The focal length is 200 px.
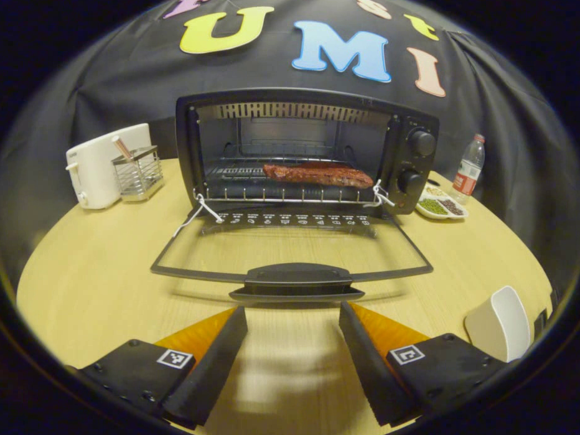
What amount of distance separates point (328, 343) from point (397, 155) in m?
0.263

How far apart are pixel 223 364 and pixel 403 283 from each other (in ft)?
0.699

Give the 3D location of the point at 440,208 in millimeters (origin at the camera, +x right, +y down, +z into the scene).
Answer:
(332, -24, 345)

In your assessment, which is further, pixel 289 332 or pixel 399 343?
pixel 289 332

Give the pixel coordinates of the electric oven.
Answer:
(305, 153)

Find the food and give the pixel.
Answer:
(318, 175)

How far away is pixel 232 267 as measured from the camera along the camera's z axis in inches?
8.39

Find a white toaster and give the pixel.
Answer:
[102,165]

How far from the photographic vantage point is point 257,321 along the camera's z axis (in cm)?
15.8

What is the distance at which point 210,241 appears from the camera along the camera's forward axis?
0.251m

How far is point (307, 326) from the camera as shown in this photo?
0.509 feet

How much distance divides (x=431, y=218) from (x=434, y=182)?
310 millimetres

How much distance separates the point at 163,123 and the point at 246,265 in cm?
64.6

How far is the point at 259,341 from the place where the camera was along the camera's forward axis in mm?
139

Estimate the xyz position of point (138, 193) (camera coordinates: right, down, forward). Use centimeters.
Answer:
(-31.8, -5.9, 32.7)

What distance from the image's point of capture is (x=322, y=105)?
19.7 centimetres

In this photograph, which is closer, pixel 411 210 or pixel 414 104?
pixel 411 210

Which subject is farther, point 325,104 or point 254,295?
point 325,104

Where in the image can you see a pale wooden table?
[94, 271]

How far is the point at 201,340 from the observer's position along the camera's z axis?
0.085 m

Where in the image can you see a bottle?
(468, 168)

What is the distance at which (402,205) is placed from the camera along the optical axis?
0.912 ft
